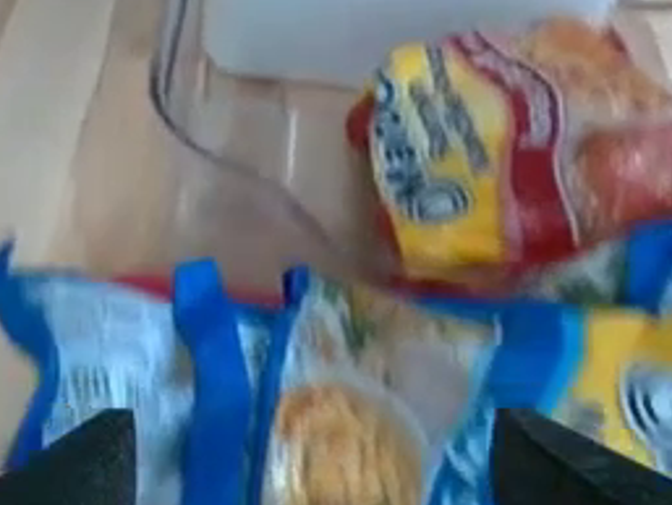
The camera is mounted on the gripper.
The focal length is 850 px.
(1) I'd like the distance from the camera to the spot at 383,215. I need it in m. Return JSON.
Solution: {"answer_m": 0.291}
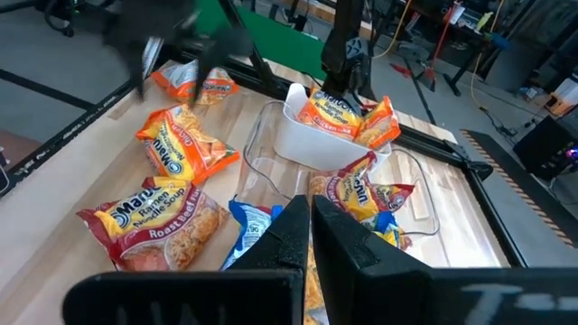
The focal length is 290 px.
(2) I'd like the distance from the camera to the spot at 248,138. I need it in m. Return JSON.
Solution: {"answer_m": 0.525}
